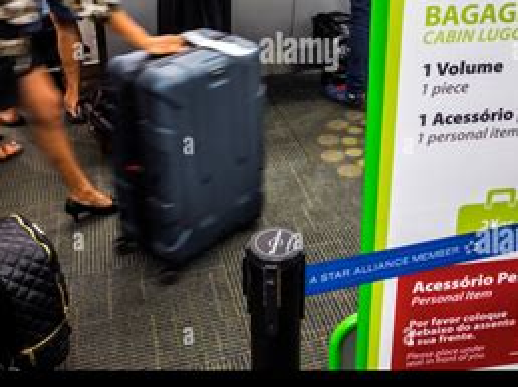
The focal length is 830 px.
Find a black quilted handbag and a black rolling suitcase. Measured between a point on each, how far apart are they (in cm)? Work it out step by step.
Black quilted handbag: pixel (15, 295), depth ≈ 198.2 cm
Black rolling suitcase: pixel (189, 147), depth ≈ 242.5 cm
Difference in the image plane ≈ 48.2 cm
Depth difference = 242.5 − 198.2 = 44.3 cm
Straight-line distance = √(difference in the image plane² + depth difference²) = √(48.2² + 44.3²) = 65.5 cm
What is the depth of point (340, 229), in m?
2.774
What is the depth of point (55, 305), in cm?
206.5
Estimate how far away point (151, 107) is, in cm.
234.9
